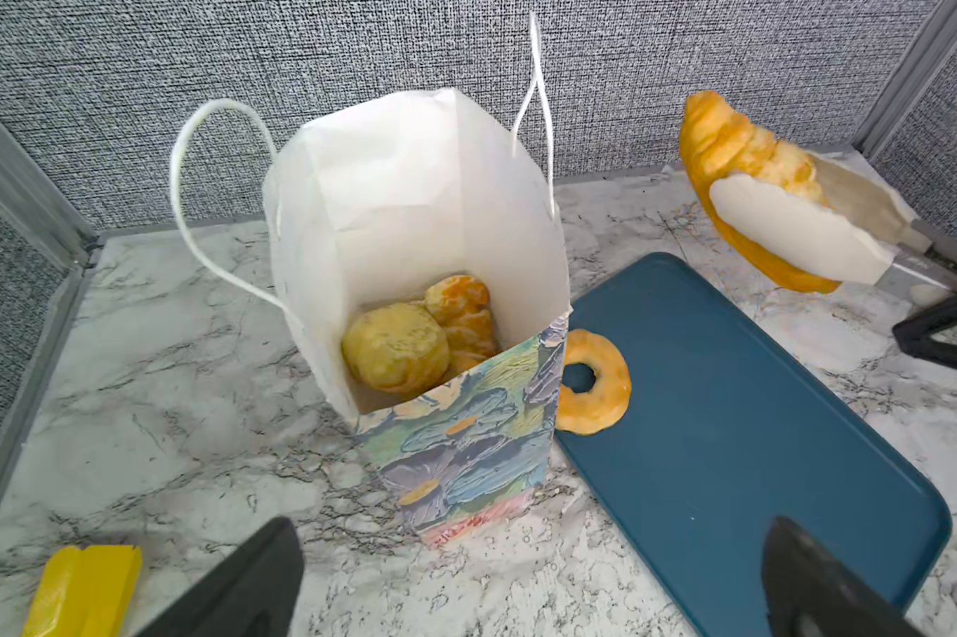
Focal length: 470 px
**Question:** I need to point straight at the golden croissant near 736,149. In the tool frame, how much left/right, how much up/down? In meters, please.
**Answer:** Right: 0.121 meters, then up: 0.028 meters

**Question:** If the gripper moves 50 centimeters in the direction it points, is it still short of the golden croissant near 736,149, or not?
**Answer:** No

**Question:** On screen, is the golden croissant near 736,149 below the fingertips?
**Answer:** No

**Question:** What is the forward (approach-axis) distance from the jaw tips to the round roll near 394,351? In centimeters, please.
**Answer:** 20.6 centimeters

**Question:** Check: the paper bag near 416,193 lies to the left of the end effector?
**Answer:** Yes

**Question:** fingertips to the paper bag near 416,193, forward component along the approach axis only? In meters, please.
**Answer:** 0.320 meters

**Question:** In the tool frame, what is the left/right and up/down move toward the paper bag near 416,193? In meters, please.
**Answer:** Left: 0.087 meters, then down: 0.032 meters

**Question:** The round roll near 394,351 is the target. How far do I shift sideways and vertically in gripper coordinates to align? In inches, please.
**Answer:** Left: 3.4 inches, then down: 4.0 inches

